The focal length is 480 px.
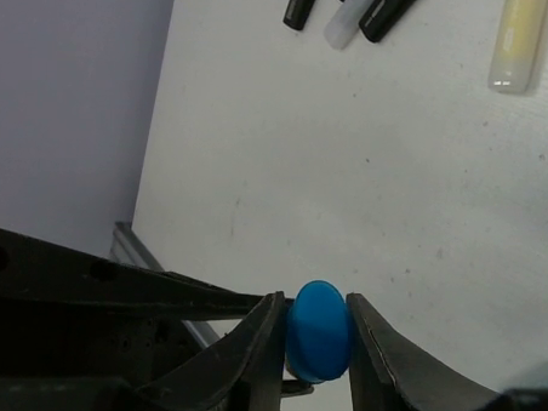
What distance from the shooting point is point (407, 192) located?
33.0 cm

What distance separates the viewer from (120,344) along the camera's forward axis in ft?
0.66

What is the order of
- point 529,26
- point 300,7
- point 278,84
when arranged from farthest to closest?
point 278,84 → point 300,7 → point 529,26

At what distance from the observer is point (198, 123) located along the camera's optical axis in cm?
58.9

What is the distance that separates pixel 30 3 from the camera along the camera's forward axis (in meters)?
0.61

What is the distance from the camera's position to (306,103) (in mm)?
424

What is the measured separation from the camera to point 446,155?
305 mm

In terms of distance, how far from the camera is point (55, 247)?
16.2 centimetres

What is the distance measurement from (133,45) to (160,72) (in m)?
0.06

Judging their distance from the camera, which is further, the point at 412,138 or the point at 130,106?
the point at 130,106

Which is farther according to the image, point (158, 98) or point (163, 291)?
point (158, 98)

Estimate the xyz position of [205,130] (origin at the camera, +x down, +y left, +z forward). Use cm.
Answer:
(-8.8, 7.9, 57.1)

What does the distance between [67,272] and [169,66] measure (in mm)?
544

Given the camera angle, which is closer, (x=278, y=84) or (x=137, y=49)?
(x=278, y=84)

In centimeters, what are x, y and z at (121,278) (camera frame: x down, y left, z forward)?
(2.6, 5.3, 17.1)

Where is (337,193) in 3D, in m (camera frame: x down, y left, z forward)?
(-0.010, -0.052, 0.387)

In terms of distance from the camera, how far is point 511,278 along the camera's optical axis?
26.6cm

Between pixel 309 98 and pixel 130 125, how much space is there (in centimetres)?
39.7

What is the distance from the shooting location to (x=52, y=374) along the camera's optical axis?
17.3cm

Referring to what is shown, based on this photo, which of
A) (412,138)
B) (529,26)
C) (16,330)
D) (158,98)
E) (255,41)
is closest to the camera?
(16,330)

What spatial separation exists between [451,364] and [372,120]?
184 millimetres

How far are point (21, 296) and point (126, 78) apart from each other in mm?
605
